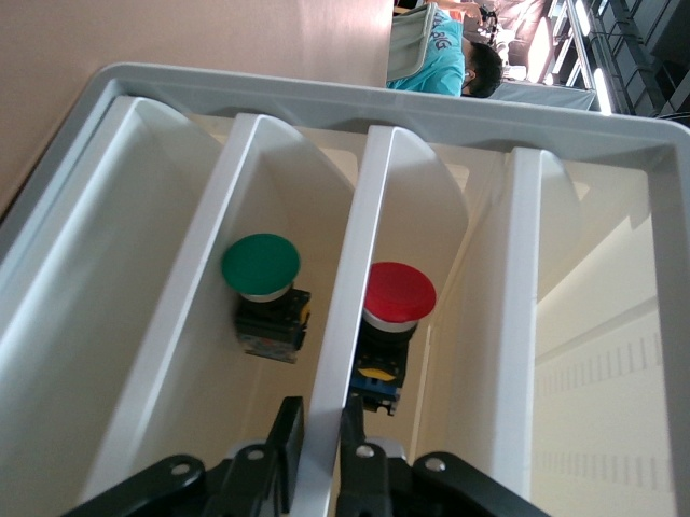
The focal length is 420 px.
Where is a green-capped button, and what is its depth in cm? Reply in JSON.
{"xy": [261, 270], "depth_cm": 20.4}
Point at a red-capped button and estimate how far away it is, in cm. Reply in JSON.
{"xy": [398, 296], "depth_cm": 19.3}
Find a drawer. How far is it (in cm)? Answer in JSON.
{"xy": [363, 269], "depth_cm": 16.6}
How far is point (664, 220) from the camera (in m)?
0.18
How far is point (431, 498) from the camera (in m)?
0.10
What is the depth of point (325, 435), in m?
0.14
